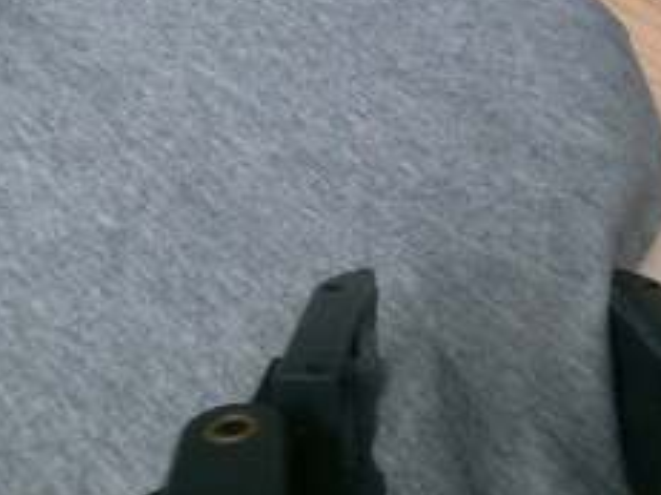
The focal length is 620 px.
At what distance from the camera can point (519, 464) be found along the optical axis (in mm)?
79

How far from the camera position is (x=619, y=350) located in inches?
3.05

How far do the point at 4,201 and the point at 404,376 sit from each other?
3.07 inches

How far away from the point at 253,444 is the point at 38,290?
0.063 metres

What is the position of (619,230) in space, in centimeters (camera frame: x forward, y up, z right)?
(8.9, 0.3, 4.4)

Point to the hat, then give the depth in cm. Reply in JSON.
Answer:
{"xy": [181, 193], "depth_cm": 11.4}

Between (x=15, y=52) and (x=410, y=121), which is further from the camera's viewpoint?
(x=15, y=52)

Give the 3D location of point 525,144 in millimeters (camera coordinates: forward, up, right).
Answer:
(99, 17, 32)

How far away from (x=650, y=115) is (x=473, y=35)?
3.7 centimetres

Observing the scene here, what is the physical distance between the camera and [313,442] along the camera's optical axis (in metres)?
0.068

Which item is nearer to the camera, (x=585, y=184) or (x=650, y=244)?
(x=585, y=184)

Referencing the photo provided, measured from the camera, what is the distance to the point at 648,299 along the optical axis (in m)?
0.077

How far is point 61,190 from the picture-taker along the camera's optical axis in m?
0.119

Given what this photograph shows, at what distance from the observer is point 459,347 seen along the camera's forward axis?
8.9 cm

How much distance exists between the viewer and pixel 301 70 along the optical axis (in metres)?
0.125

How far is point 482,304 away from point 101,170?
73 millimetres

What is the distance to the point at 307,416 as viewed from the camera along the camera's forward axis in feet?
0.222
